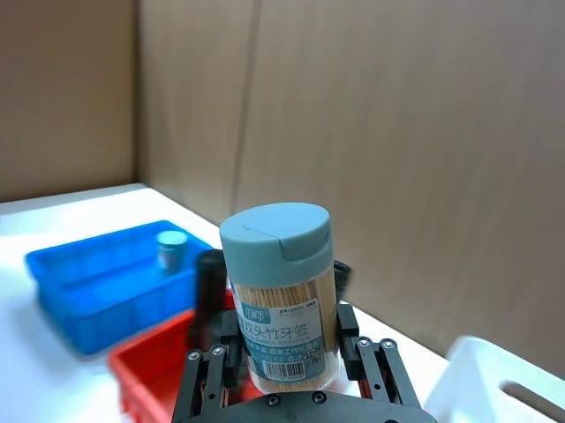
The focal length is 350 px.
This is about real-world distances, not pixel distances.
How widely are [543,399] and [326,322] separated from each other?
1.650 ft

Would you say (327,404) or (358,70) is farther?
(358,70)

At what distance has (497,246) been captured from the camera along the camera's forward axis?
461 millimetres

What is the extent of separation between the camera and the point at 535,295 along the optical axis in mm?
445

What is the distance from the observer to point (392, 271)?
1.861 ft

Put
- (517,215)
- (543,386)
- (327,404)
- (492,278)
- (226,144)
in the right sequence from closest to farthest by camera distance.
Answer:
(327,404)
(543,386)
(517,215)
(492,278)
(226,144)

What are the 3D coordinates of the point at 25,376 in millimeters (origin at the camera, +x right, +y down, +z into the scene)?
(-296, 191, 400)

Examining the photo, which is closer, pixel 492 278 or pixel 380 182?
pixel 492 278

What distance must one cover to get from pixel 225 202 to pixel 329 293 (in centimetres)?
66.9

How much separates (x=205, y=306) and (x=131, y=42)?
0.75 metres

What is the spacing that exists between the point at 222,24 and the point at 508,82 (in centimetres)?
51.8

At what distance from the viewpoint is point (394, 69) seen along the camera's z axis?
0.50m

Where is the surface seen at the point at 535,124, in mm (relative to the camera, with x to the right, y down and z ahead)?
(302, -104, 408)

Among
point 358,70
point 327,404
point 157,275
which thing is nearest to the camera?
point 327,404

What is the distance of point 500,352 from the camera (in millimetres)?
397

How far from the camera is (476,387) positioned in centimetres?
41.8

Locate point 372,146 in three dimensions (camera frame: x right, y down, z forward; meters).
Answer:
(0.143, -0.103, 0.545)

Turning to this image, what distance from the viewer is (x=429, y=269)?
0.53 m

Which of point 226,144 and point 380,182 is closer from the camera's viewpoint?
point 380,182

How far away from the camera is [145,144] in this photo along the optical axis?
93.7 cm

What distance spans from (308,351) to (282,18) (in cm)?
60.5

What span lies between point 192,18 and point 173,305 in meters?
0.59

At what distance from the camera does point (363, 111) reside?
0.54 meters
